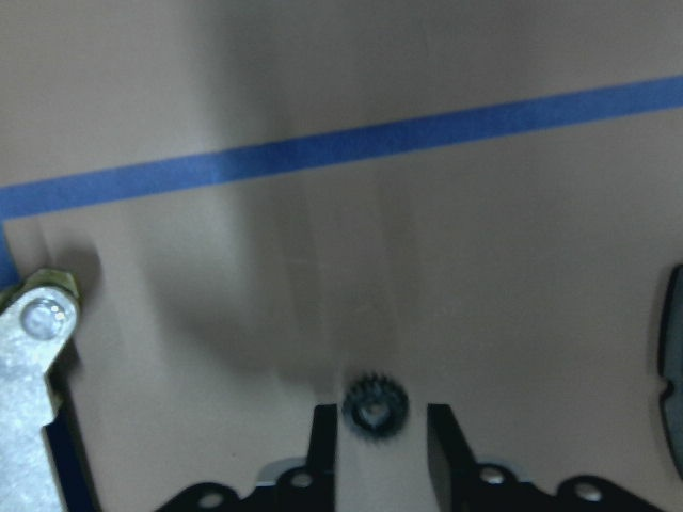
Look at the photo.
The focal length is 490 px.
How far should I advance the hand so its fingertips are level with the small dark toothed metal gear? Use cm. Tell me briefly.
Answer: Something like 0.9 cm.
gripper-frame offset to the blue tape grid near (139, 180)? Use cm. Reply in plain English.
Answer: 7.2 cm left, 8.1 cm up and 0.7 cm back from the fingertips.
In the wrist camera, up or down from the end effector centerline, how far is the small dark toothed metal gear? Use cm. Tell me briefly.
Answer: 0.7 cm up in the wrist view.
